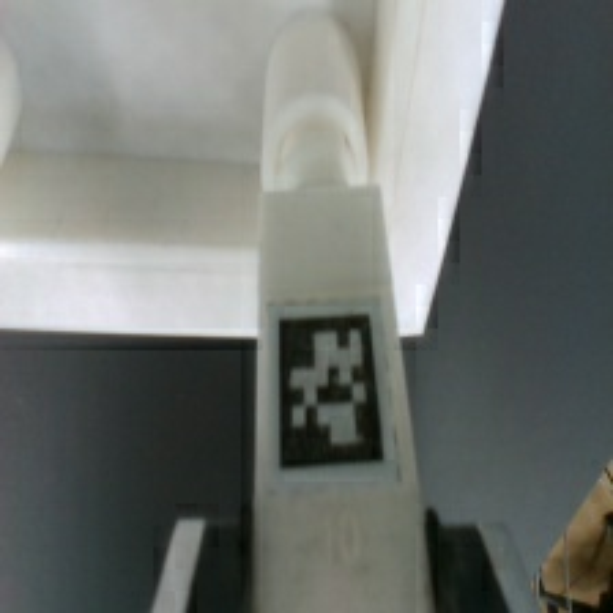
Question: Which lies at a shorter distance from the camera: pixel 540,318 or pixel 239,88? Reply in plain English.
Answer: When pixel 540,318 and pixel 239,88 are compared by distance to the camera, the closer is pixel 239,88.

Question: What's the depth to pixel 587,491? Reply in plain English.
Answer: Judging by eye, pixel 587,491 is 295 mm from the camera.

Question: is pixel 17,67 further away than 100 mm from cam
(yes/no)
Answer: yes

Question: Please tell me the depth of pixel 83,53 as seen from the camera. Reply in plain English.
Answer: Pixel 83,53 has a depth from the camera of 142 mm.

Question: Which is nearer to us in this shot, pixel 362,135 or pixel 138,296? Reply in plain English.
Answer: In the comparison between pixel 362,135 and pixel 138,296, the closer to the camera is pixel 362,135.

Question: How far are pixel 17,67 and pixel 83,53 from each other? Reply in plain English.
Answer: Measured in 3D, the distance from pixel 17,67 to pixel 83,53 is 22 mm.

